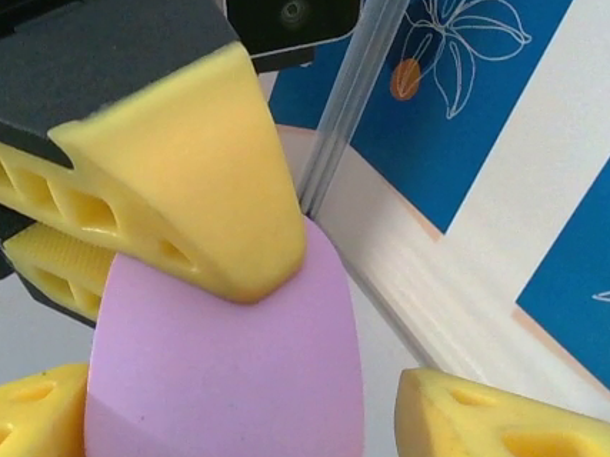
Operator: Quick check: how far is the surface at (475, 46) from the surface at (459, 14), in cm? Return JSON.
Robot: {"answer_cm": 5.6}
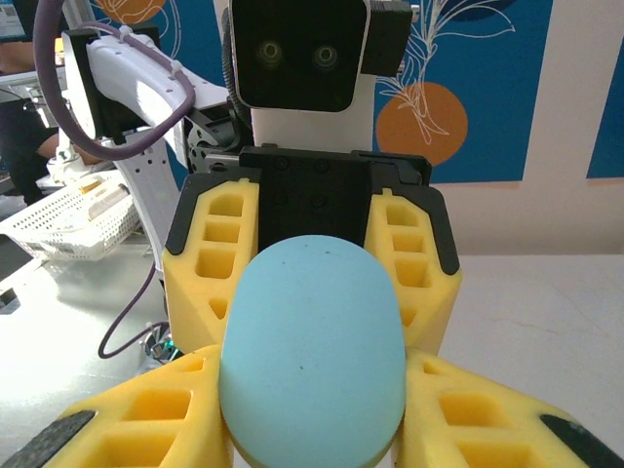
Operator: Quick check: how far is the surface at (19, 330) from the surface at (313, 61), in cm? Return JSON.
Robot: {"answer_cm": 81.9}
